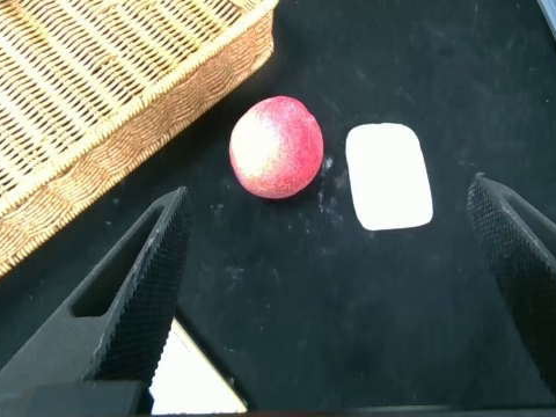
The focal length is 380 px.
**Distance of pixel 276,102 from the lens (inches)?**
10 in

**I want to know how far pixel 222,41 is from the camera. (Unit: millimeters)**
259 mm

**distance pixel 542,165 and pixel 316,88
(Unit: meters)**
0.22 m

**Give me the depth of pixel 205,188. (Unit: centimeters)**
30 cm

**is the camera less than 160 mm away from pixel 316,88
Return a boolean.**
false

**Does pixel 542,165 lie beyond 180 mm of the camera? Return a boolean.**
true

